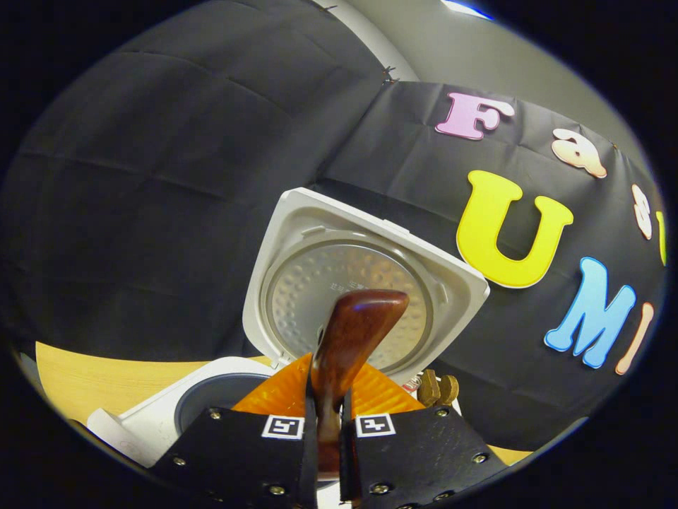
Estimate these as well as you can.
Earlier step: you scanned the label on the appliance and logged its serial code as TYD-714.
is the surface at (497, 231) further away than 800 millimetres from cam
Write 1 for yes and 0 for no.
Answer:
0
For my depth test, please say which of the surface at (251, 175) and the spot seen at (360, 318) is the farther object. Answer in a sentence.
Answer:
The surface at (251, 175) is more distant.
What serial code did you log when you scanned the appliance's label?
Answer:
It was TYD-714.
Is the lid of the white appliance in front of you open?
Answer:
Yes, it's open.
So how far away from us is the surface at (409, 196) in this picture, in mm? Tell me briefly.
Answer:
Estimated at 632 millimetres.
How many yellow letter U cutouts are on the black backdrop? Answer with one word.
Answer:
One
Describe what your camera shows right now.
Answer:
A gripper holds a glossy reddish-brown wooden object in front of a white appliance with its lid raised, with colorful letters on a black cloth backdrop behind it.
